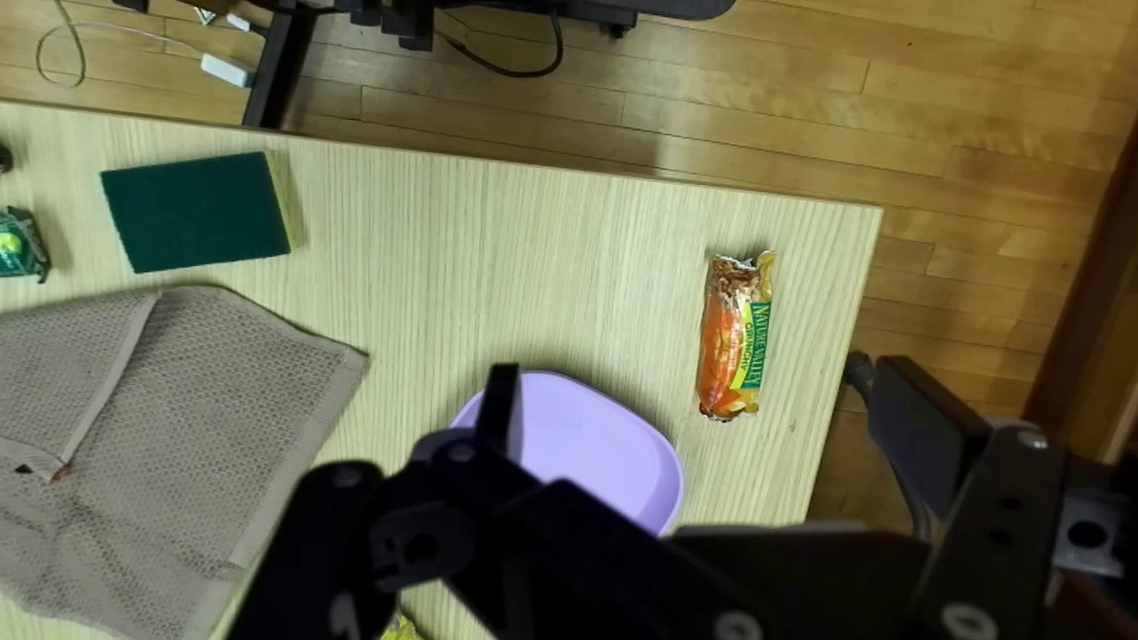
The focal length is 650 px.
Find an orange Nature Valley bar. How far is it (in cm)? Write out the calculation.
Position in the image: (733, 341)
Edge pixels: (725, 421), (742, 258)
Size in pixels = sqrt((742 - 725)^2 + (421 - 258)^2) = 164 px
Actual size: about 12.2 cm
Distance from the camera = focal length * actual size / size in pixels = 650 * 12.2 / 164 = 48.4 cm
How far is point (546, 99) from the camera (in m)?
1.117
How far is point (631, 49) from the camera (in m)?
1.092
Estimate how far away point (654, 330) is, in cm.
48.2
